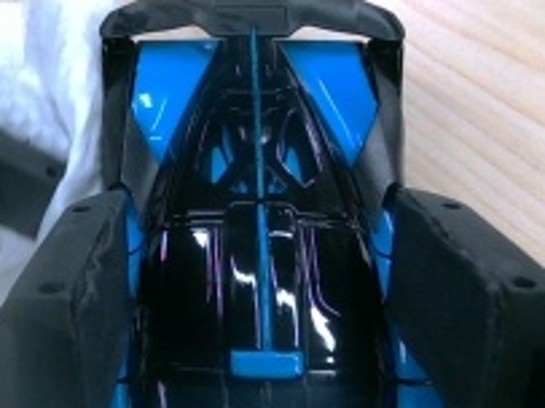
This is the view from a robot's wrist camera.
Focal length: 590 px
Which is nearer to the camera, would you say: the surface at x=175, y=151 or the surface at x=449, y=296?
surface at x=449, y=296
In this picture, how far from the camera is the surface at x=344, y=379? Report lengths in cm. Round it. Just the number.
8
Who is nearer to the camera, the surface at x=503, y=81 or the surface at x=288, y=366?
surface at x=288, y=366
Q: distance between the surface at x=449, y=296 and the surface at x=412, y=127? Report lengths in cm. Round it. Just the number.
9
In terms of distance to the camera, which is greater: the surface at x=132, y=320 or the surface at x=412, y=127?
surface at x=412, y=127
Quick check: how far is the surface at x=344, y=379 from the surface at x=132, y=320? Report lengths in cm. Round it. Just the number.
3
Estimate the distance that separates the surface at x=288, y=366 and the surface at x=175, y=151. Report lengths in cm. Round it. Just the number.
4
